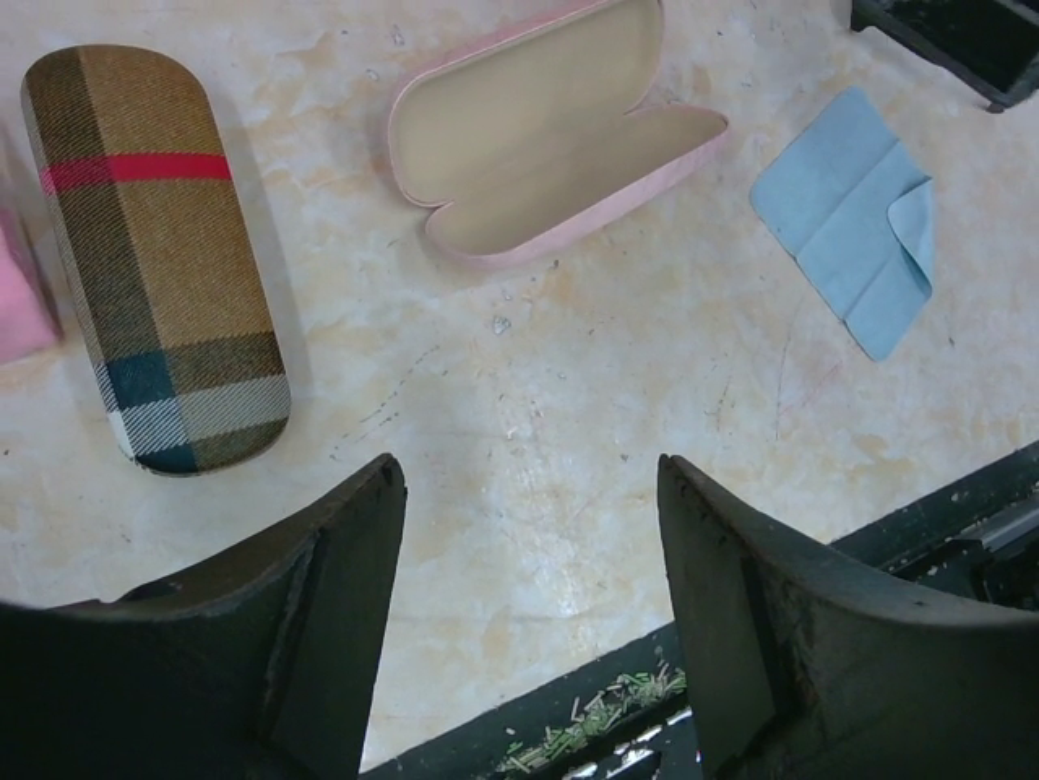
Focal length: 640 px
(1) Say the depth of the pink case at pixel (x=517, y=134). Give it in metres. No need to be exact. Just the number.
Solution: 0.32
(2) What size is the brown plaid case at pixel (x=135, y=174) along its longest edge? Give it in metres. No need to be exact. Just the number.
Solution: 0.16
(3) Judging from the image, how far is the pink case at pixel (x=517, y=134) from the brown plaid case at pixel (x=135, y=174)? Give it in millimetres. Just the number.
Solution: 173
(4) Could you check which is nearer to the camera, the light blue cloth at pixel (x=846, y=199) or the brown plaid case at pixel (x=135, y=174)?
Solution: brown plaid case
